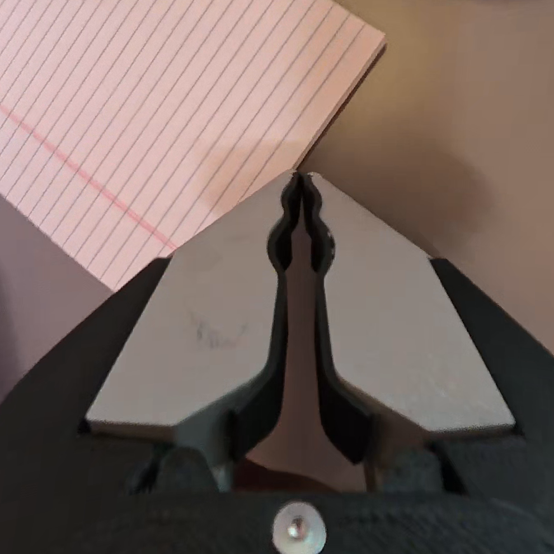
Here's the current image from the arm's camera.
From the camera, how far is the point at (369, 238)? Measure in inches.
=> 4.0 inches
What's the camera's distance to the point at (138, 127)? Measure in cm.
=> 16.7 centimetres
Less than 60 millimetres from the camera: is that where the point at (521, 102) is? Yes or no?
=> no
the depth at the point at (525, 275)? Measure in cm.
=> 13.7 centimetres
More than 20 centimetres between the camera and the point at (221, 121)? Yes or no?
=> no
